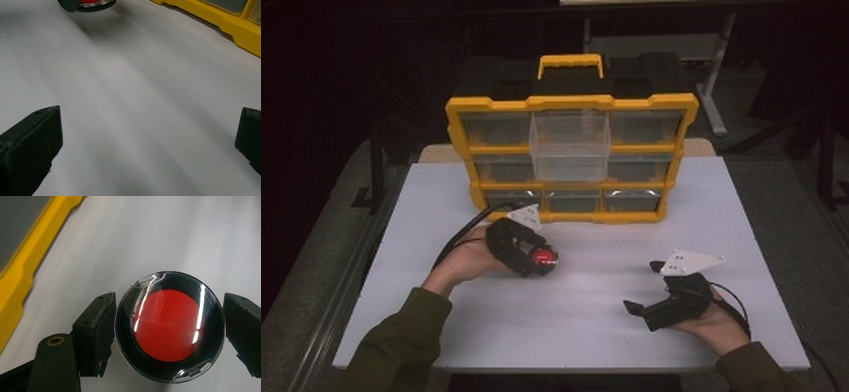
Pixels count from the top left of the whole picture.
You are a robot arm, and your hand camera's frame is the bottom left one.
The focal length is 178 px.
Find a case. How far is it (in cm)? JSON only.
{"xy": [170, 327], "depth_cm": 8.3}
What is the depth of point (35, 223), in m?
0.151
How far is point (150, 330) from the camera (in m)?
0.083
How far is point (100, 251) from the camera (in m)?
0.177
